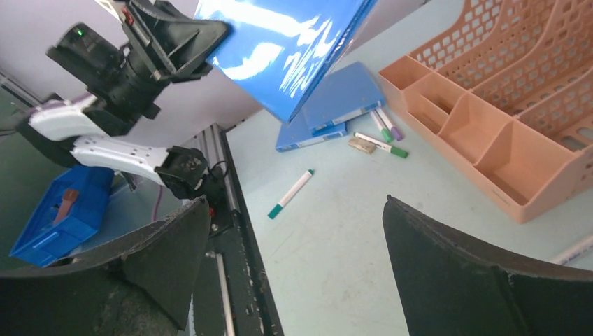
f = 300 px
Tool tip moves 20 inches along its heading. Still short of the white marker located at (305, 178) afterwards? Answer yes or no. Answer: No.
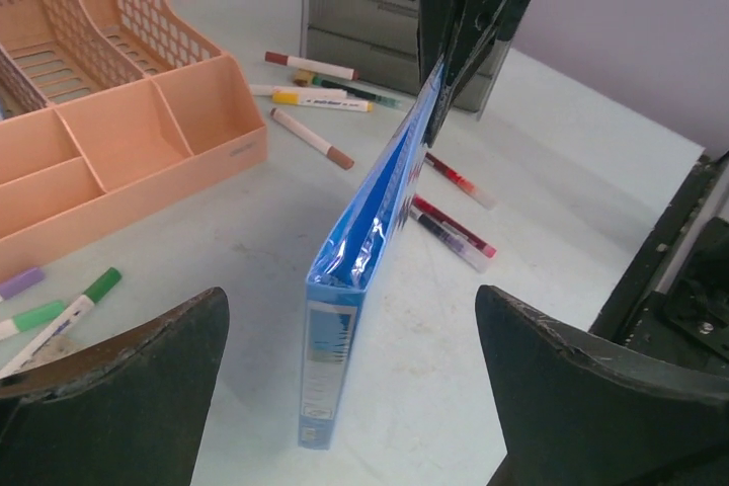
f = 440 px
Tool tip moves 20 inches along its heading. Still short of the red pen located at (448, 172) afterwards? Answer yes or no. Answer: No.
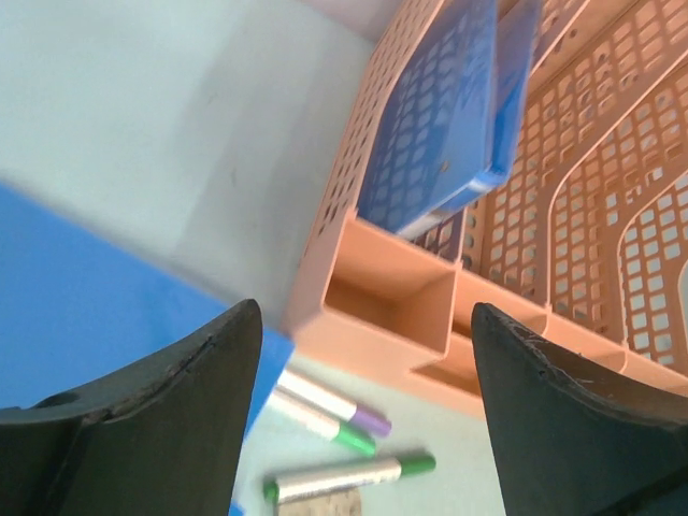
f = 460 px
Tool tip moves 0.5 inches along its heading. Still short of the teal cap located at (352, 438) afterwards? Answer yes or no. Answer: Yes.
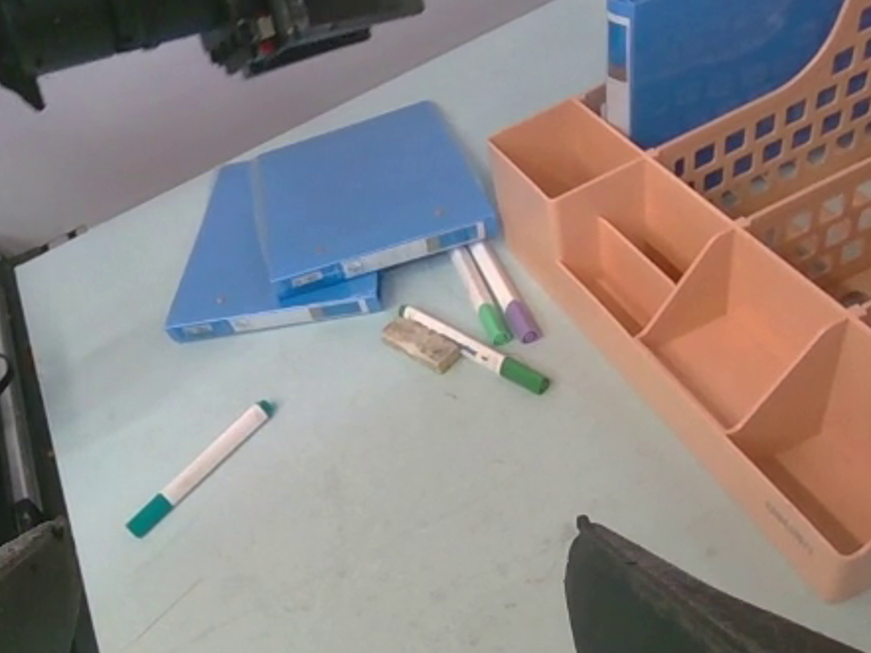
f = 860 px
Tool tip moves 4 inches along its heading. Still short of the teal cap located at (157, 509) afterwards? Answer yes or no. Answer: Yes.
